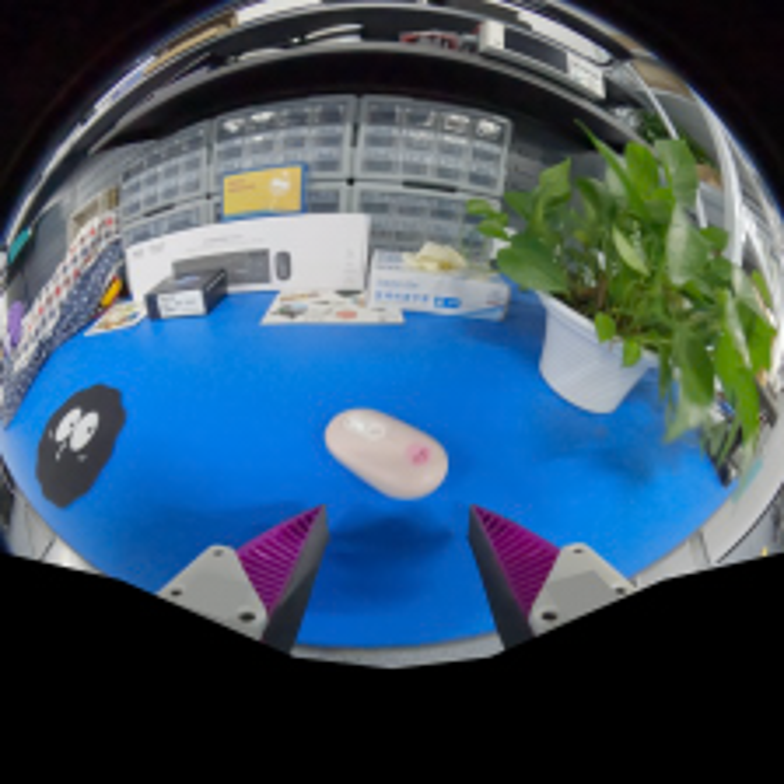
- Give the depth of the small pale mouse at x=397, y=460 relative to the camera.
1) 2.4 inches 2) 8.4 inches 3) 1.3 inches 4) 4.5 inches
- 2) 8.4 inches
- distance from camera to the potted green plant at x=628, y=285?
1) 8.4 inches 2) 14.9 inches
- 1) 8.4 inches
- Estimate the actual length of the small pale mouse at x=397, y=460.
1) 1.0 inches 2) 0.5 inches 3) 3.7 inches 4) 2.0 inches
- 3) 3.7 inches
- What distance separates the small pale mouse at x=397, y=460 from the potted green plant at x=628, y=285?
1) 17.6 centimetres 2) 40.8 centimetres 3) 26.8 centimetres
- 3) 26.8 centimetres
